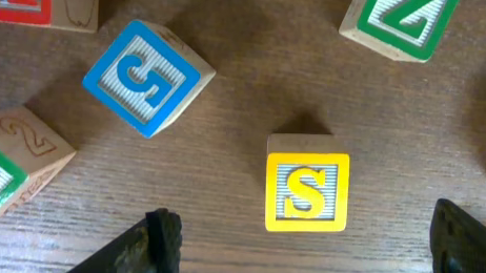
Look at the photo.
Q1. If the arm reached for the image centre instead of the wooden cube seen at (14, 153), which way would it need to shift to reach the wooden cube seen at (14, 153), right or left?
A1. left

Q2. The wooden cube seen at (14, 153) lands on which side, right or left, if the image is flipped top-to-bottom?
A2. left

